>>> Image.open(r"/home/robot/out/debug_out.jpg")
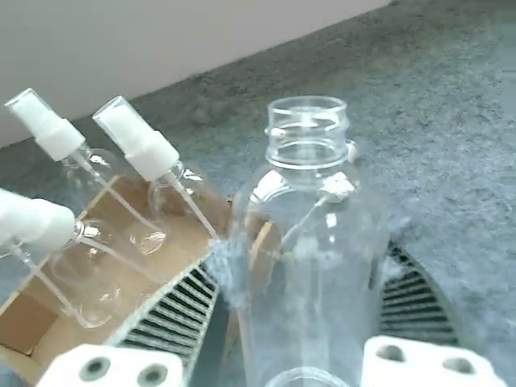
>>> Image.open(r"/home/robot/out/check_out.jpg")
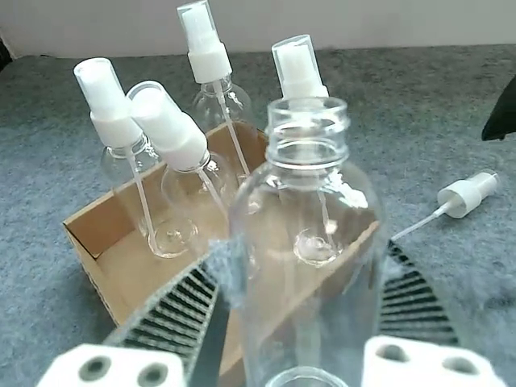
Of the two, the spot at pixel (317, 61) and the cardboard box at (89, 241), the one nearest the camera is the cardboard box at (89, 241).
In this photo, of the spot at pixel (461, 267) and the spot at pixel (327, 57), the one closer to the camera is the spot at pixel (461, 267).
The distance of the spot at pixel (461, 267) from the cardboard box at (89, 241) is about 25 cm.
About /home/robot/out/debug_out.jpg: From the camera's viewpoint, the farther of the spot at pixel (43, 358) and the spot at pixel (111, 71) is the spot at pixel (111, 71).
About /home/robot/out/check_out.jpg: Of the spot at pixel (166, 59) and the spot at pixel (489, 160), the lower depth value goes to the spot at pixel (489, 160).
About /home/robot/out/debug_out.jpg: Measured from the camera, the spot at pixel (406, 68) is 36 cm away.
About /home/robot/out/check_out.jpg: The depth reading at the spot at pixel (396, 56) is 40 cm.
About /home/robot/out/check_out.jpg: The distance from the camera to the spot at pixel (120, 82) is 45 cm.
